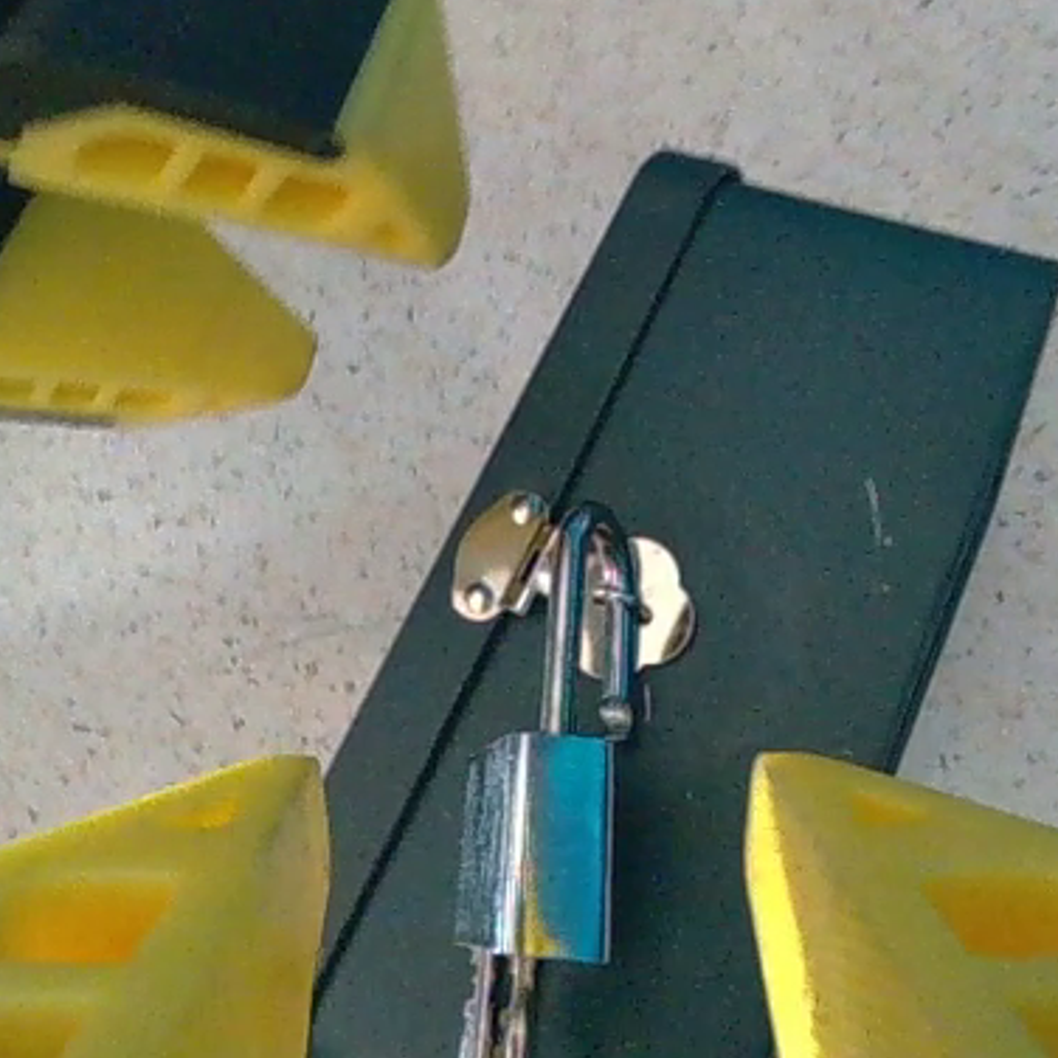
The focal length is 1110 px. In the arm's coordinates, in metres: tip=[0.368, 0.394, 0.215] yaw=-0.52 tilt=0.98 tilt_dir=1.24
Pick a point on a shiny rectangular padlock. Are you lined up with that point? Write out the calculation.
Shiny rectangular padlock: pixel (544, 839)
Spot straight below the gripper: (680, 877)
Gap right in the image ≈ -0.013 m
Gap up in the image ≈ 0.003 m
Image right, in the arm's axes = (cos(yaw), sin(yaw)) = (cos(-0.52), sin(-0.52)) = (0.868, -0.497)
Image up, in the arm's axes = (-sin(yaw), cos(yaw)) = (0.497, 0.868)
Move = gap right · image right + gap up · image up = -0.013 · (0.868, -0.497) + 0.003 · (0.497, 0.868) = (-0.010, 0.009) m
New position = tip + move = (0.368, 0.394) + (-0.010, 0.009) = (0.358, 0.403) m
Length of the move = √((-0.010)² + 0.009²) = 0.013 m
Lined up (within 0.02 m)? 0.013 < 0.02, so yes
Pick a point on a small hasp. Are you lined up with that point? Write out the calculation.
Small hasp: pixel (510, 550)
Spot straight below the gripper: (680, 877)
Gap right in the image ≈ -0.022 m
Gap up in the image ≈ 0.048 m
Image right, in the arm's axes = (cos(yaw), sin(yaw)) = (cos(-0.52), sin(-0.52)) = (0.868, -0.497)
Image up, in the arm's axes = (-sin(yaw), cos(yaw)) = (0.497, 0.868)
Move = gap right · image right + gap up · image up = -0.022 · (0.868, -0.497) + 0.048 · (0.497, 0.868) = (0.005, 0.053) m
New position = tip + move = (0.368, 0.394) + (0.005, 0.053) = (0.373, 0.447) m
Length of the move = √(0.005² + 0.053²) = 0.053 m
Lined up (within 0.02 m)? 0.053 ≥ 0.02, so no
